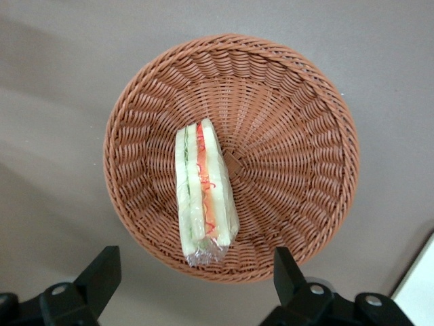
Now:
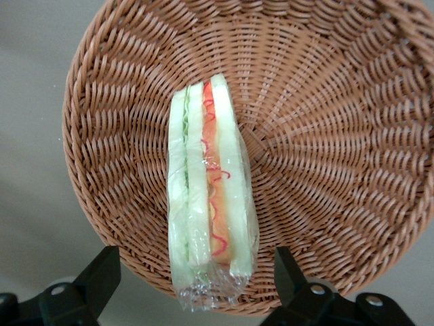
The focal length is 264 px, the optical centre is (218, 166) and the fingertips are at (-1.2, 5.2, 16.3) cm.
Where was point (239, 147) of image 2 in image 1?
[220, 167]
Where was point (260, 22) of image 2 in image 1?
[233, 81]
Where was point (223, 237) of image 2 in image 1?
[212, 223]
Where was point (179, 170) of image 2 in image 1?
[183, 183]
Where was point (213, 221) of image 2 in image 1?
[205, 214]
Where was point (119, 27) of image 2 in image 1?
[140, 93]
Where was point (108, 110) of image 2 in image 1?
[132, 144]
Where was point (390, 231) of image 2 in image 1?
[326, 217]
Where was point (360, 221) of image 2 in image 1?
[310, 212]
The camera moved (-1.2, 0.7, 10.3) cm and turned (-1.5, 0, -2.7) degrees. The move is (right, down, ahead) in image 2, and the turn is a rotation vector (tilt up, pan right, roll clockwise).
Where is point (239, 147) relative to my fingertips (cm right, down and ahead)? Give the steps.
In image 1: (220, 167)
Lens distortion: small
With the camera's turn undone = (220, 167) rotated by (1.5, 0, 2.7) degrees = (220, 160)
Parallax in x = 220 - 239 = -19 px
Pixels from centre = 220 - 218 = 2 px
Depth = (focal length * move right - pixels from centre * move ahead) / parallax = (264 * (-1.2) - 2 * 10.3) / (-19) = (-316.8 - 20.6) / (-19) = -337.4 / (-19) = 17.8 cm
Right of the camera = (x - centre x) * depth / focal length = (239 - 218) * 17.8 / 264 = 1.4 cm
Down from the camera = (y - centre y) * depth / focal length = (147 - 166) * 17.8 / 264 = -1.3 cm
From the fingertips = (right, down, depth) - fingertips = (1.4, -1.3, 17.8) - (-1.2, 5.2, 16.3) = (2.6, -6.5, 1.5) cm
Is that point where the fingertips would close? no
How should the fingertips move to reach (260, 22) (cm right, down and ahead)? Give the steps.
In image 1: (233, 81)
Lens distortion: small
With the camera's turn undone = (233, 81) rotated by (1.5, 0, 2.7) degrees = (237, 74)
Parallax in y = 74 - 22 = 52 px
Pixels from centre = 74 - 166 = -92 px
Depth = (focal length * move down - pixels from centre * move ahead) / parallax = (264 * 0.7 - (-92) * 10.3) / 52 = (184.8 - (-947.6)) / 52 = 1132.4 / 52 = 21.8 cm
Right of the camera: about 3.5 cm
Down from the camera: about -12.1 cm
From the fingertips = (right, down, depth) - fingertips = (3.5, -12.1, 21.8) - (-1.2, 5.2, 16.3) = (4.7, -17.3, 5.5) cm
Is that point where the fingertips would close? no
